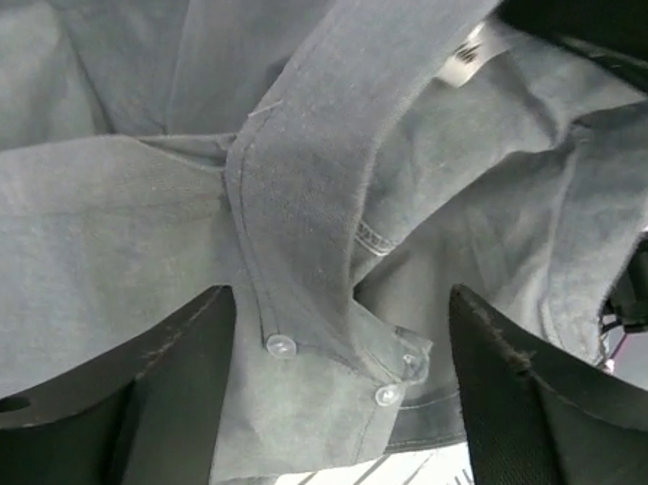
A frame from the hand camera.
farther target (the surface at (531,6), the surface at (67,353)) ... The surface at (67,353)
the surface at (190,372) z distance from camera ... 4 inches
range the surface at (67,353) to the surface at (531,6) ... 8 inches
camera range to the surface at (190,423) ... 4 inches
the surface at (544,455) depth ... 3 inches
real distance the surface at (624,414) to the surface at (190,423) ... 3 inches
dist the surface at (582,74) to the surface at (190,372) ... 6 inches
